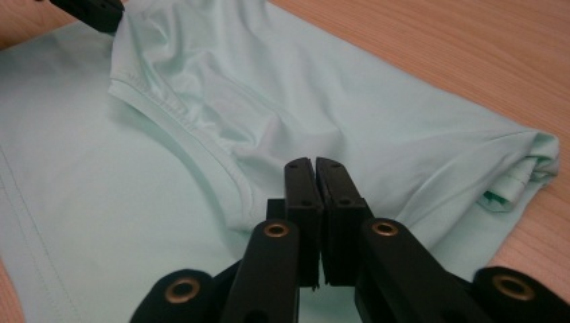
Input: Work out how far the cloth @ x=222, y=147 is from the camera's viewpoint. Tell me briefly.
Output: Roughly 17.7 cm from the viewpoint.
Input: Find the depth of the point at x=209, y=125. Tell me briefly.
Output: The camera is 18.8 cm from the point at x=209, y=125.
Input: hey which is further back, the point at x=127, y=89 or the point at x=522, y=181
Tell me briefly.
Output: Farther: the point at x=127, y=89
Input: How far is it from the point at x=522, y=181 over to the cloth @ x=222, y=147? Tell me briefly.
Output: About 16.3 cm.
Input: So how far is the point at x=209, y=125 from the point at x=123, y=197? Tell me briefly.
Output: The distance is about 6.5 cm.
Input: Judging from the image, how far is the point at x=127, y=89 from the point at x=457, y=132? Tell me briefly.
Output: That's roughly 21.5 cm.
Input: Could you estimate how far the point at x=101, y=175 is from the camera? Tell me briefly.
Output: 17.6 cm or so.
